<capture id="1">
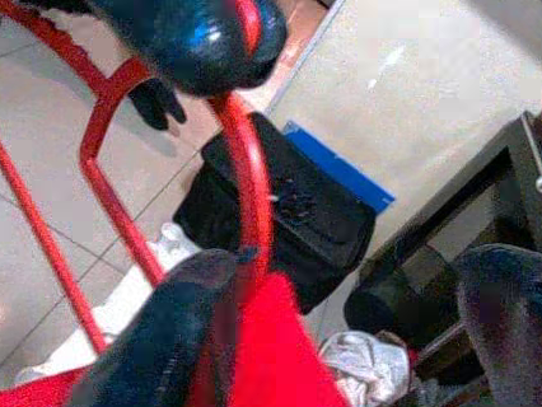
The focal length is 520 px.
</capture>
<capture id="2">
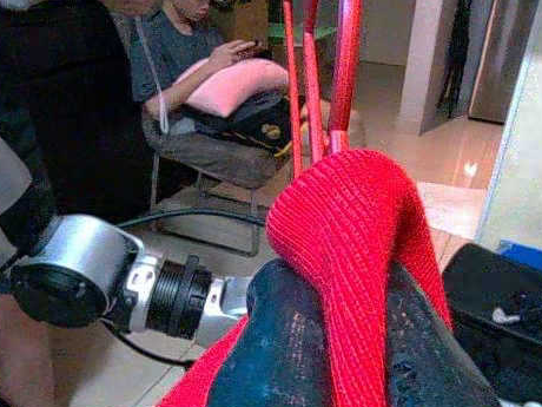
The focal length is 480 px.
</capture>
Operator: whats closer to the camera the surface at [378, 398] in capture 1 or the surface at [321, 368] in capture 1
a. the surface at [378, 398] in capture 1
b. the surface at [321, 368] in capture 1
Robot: b. the surface at [321, 368] in capture 1
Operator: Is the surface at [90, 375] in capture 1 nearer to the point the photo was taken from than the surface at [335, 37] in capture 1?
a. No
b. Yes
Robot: b. Yes
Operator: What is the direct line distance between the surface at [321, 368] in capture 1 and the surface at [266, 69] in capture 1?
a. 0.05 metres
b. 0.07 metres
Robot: b. 0.07 metres
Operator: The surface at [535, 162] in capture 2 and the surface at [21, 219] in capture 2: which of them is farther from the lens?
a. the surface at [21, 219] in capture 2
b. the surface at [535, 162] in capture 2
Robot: b. the surface at [535, 162] in capture 2
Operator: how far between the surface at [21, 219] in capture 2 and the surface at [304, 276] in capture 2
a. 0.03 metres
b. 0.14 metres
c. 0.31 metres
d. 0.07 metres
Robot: c. 0.31 metres
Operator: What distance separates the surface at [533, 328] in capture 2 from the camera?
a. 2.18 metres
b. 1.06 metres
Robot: b. 1.06 metres
